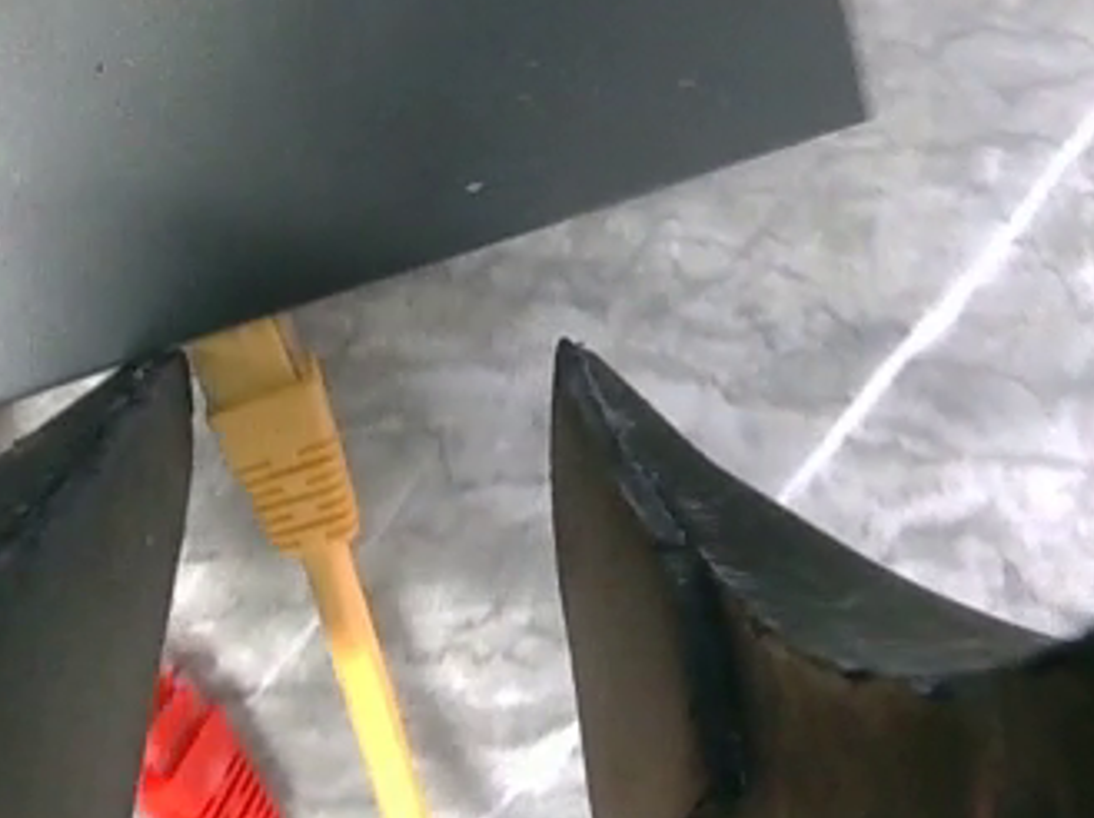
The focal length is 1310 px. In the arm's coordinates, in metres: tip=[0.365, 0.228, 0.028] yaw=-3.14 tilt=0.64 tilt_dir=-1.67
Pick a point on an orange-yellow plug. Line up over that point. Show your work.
Orange-yellow plug: at (271, 427)
Where the gripper would land: (361, 338)
Offset right in the picture ≈ -0.011 m
Offset up in the picture ≈ -0.007 m
Picture right, in the arm's axes = (cos(yaw), sin(yaw)) = (cos(-3.14), sin(-3.14)) = (-1.000, -0.002)
Picture up, in the arm's axes = (-sin(yaw), cos(yaw)) = (0.002, -1.000)
Move = offset right × picture right + offset up × picture up = -0.011 × (-1.000, -0.002) + (-0.007) × (0.002, -1.000) = (0.011, 0.007) m
Goal = tip + move = (0.365, 0.228) + (0.011, 0.007) = (0.376, 0.235) m
Distance to move = √(0.011² + 0.007²) = 0.013 m
Lined up to begin with (within 0.02 m)? 0.013 < 0.02, so yes
